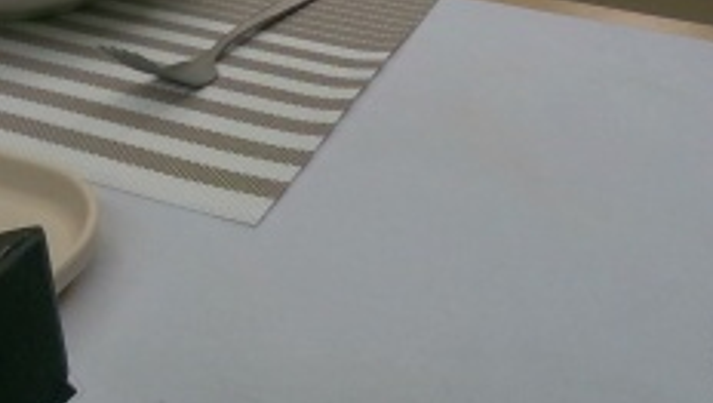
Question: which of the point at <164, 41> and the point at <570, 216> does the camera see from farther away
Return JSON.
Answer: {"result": "point at <164, 41>"}

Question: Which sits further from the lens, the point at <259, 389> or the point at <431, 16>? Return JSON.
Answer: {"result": "point at <431, 16>"}

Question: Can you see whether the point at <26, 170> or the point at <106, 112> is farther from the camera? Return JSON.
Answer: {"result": "point at <106, 112>"}

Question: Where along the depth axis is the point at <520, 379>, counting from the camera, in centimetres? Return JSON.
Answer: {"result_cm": 17}

